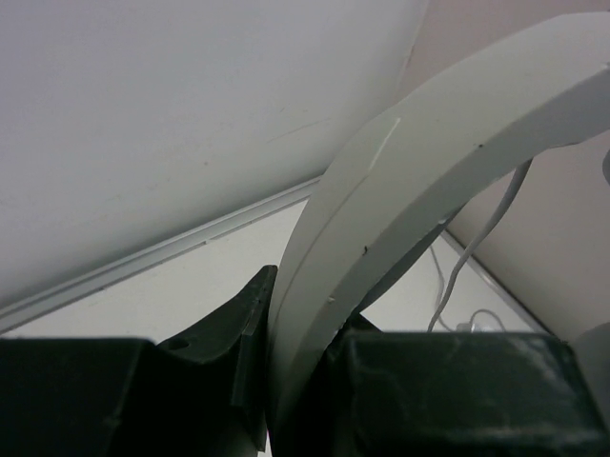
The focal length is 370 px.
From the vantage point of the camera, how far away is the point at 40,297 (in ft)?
2.182

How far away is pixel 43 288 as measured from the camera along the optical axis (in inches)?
26.78

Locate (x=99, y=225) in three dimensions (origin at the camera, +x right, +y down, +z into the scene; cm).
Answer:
(-37.5, -1.5, 66.7)

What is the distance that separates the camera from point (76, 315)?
2.107ft

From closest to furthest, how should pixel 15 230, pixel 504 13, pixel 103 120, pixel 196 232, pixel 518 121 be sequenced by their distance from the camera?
pixel 518 121 < pixel 103 120 < pixel 15 230 < pixel 504 13 < pixel 196 232

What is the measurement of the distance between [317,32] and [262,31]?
11.3cm

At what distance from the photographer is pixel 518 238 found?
0.810 m

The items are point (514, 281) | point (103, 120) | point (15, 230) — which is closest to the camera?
point (103, 120)

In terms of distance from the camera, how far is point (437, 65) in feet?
2.588

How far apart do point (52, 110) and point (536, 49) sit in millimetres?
576

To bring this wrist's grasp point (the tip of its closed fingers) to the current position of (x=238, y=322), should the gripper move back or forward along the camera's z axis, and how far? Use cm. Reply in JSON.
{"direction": "back", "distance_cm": 6.0}

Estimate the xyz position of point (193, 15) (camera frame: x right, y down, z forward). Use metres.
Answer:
(-0.154, -0.296, 0.500)

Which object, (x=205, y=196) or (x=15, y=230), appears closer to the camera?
(x=15, y=230)

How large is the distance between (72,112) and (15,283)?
351 millimetres

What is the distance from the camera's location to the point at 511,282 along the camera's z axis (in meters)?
0.870

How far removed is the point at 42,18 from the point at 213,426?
526mm

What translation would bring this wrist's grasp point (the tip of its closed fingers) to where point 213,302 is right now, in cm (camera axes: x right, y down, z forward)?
(-17.2, 11.3, 55.1)

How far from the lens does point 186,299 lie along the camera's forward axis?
694 mm

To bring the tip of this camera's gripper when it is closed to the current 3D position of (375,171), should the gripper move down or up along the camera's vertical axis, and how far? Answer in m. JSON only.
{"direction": "up", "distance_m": 0.029}

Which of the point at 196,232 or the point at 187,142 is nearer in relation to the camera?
the point at 187,142

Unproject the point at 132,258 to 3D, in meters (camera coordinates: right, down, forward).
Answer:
(-0.350, 0.050, 0.739)

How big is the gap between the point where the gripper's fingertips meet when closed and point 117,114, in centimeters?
51.0

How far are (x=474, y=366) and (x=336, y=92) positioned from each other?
0.810m

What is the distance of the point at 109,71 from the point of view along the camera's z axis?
48.9 centimetres

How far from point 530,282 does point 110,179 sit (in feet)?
2.879

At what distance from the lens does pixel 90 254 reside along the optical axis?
0.703 meters
